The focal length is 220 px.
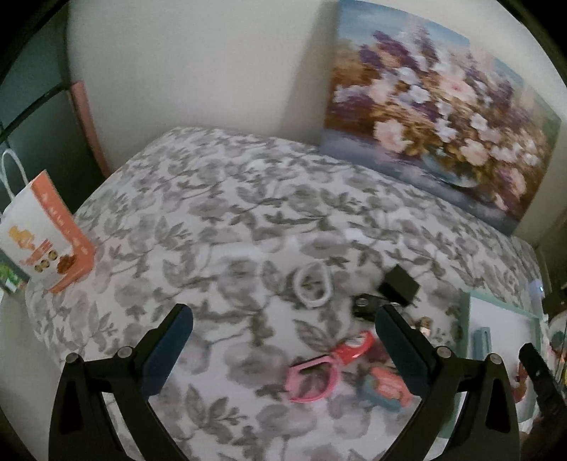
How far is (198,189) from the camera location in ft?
1.284

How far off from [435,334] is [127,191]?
2.126 ft

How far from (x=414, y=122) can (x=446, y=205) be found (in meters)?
0.201

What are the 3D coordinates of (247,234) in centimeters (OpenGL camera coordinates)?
(-5.3, 1.3, -32.9)

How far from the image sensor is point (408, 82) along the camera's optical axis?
0.930ft

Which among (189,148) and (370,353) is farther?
(189,148)

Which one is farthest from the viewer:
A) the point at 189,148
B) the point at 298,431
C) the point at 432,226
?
the point at 189,148

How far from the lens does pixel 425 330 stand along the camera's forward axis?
0.729ft

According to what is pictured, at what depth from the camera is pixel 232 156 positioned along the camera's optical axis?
46.1 centimetres

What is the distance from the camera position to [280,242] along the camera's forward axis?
31.3 cm

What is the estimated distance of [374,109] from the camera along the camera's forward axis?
356 mm

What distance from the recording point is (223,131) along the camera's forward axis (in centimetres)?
54.7

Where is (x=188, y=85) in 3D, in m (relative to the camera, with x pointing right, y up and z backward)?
(-0.291, 0.488, -0.497)

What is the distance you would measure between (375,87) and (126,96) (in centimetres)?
92.6

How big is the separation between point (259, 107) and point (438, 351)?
0.611 meters

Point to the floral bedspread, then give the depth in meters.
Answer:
(220, 220), 0.344 meters

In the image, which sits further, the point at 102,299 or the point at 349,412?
the point at 102,299

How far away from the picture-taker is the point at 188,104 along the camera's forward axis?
54.4cm
